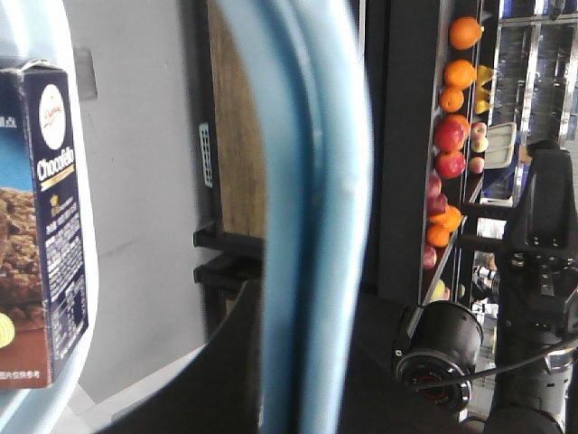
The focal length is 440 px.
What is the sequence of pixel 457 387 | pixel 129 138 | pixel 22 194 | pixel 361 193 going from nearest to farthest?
pixel 361 193
pixel 22 194
pixel 457 387
pixel 129 138

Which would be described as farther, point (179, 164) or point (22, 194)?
point (179, 164)

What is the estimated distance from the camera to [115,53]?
114.7 cm

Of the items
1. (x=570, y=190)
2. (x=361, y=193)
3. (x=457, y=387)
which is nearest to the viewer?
(x=361, y=193)

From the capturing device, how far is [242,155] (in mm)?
1350

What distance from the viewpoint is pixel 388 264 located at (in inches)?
40.58

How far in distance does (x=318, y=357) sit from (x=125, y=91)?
48.13 inches

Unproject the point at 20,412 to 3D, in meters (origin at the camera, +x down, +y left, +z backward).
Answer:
(0.108, 0.129, -0.225)

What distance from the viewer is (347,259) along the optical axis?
0.276 ft

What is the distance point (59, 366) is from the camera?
22.1cm

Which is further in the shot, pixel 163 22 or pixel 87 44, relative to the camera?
pixel 163 22

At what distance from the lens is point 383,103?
1043 mm

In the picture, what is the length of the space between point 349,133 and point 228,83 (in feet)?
4.184

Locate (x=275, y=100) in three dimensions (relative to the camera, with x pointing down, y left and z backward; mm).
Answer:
(-14, 0, -64)

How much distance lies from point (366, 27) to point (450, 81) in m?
0.563

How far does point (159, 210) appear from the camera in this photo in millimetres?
1345

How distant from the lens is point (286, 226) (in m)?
0.065

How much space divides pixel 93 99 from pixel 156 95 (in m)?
0.215

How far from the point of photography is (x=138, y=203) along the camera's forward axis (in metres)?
1.272

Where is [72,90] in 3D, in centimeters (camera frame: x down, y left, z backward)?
(-5.1, 9.9, -21.7)

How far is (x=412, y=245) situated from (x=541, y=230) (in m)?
0.706

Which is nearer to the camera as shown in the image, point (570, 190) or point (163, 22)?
point (570, 190)
